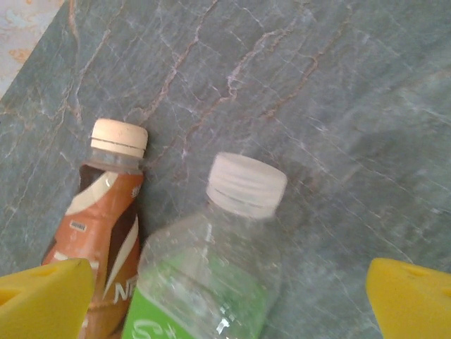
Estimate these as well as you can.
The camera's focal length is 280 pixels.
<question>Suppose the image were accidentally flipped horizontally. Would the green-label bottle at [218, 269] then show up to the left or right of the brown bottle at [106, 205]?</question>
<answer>left</answer>
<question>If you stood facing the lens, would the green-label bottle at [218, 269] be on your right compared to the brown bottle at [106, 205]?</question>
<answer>no</answer>
